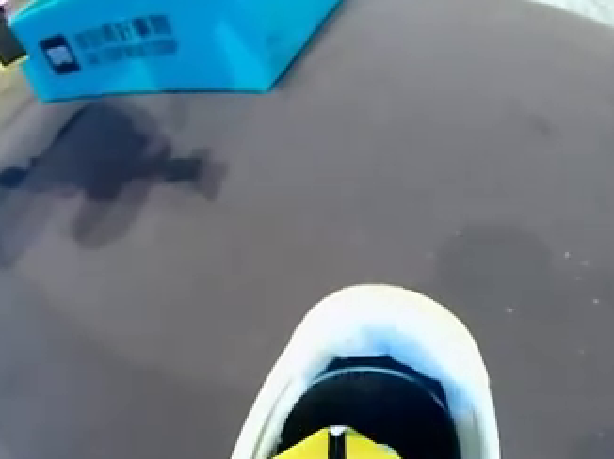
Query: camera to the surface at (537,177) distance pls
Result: The depth is 9.8 inches.
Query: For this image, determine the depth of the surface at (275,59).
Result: The depth is 13.2 inches.
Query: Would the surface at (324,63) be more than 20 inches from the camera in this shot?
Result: Nope.
